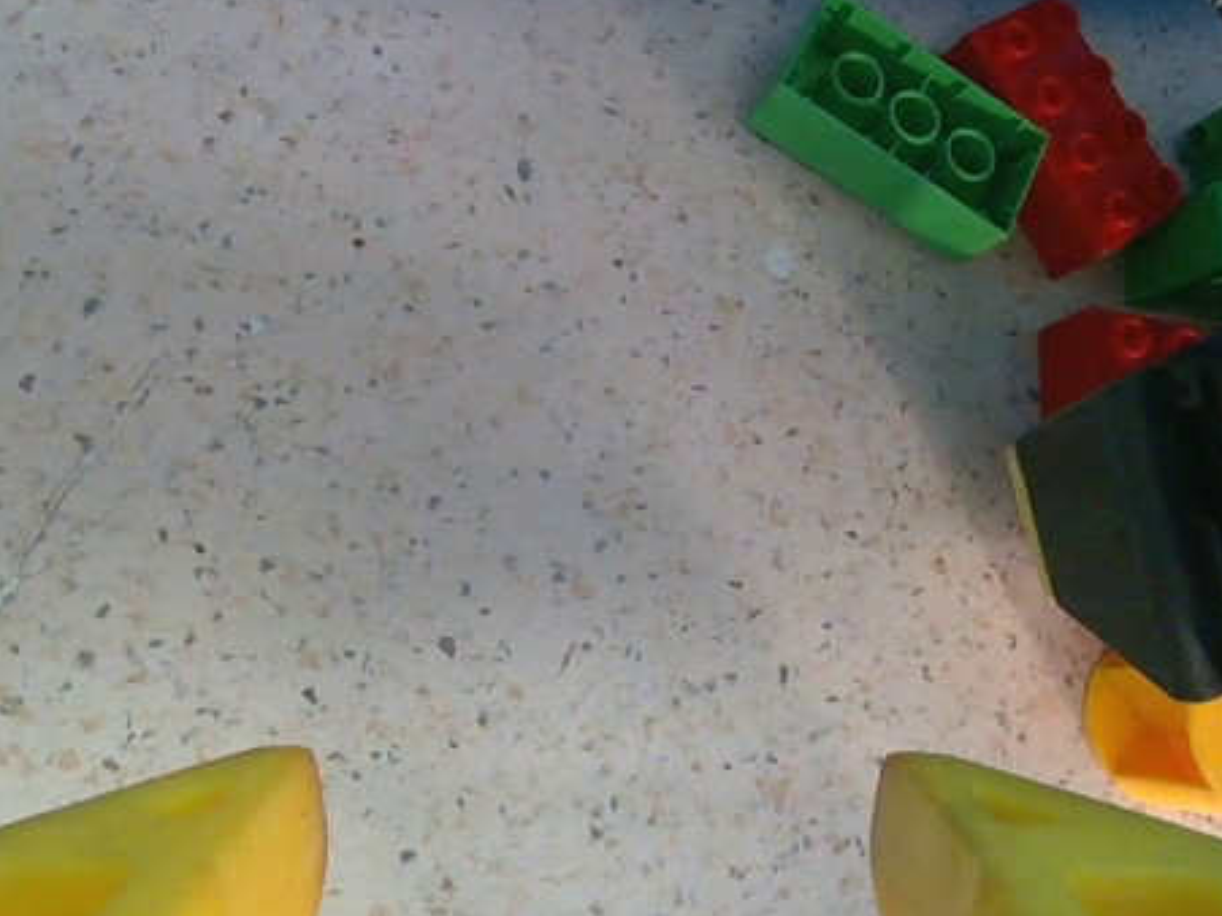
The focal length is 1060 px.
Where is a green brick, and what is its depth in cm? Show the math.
Location: (862, 109)
Endpoints: (792, 59), (1019, 207)
Span in pixels = √((1019 - 792)² + (207 - 59)²) = 271 px
Actual span ≈ 6.3 cm
Depth = focal length · actual span / span in pixels = 1060 · 6.3 / 271 = 24.6 cm
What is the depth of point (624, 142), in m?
0.245
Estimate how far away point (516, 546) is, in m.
0.219
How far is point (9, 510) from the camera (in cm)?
19.5
